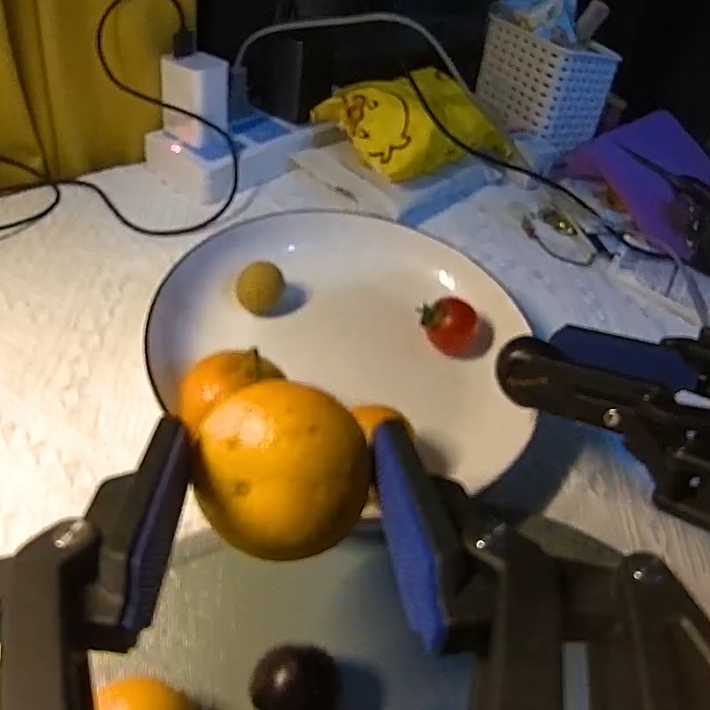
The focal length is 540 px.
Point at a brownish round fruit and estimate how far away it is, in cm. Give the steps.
Position in the image: (260, 287)
Endpoints: (243, 308), (276, 266)
Size in pixels = √((276 − 243)² + (308 − 266)²) = 53 px
Real size ≈ 2.6 cm
Depth = focal length × real size / size in pixels = 540 × 2.6 / 53 = 26.5 cm
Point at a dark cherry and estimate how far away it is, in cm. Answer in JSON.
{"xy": [294, 681], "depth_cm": 12.6}
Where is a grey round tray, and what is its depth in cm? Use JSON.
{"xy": [212, 610], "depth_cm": 16.1}
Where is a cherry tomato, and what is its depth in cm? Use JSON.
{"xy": [449, 323], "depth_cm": 24.1}
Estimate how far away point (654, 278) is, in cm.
30.2
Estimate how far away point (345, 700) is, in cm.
13.9
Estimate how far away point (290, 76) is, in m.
0.357
